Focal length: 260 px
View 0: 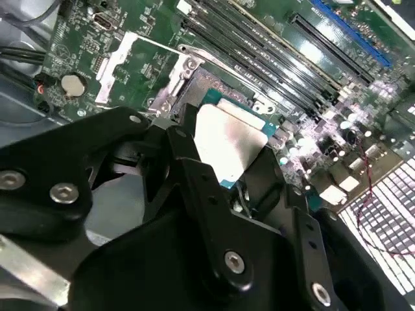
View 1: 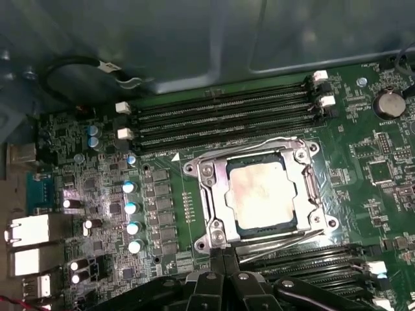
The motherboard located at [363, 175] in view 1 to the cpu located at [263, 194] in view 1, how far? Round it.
Around 8 centimeters.
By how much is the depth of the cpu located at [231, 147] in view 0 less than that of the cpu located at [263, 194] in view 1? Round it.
3 centimeters.
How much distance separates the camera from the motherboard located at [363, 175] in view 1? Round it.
Around 19 centimeters.
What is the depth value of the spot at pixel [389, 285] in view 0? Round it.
Around 9 centimeters.
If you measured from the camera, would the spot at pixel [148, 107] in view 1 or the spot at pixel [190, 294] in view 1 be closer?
The spot at pixel [190, 294] in view 1.
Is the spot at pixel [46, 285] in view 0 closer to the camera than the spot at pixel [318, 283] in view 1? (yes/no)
Yes.
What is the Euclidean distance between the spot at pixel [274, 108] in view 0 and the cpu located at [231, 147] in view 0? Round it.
Around 14 centimeters.
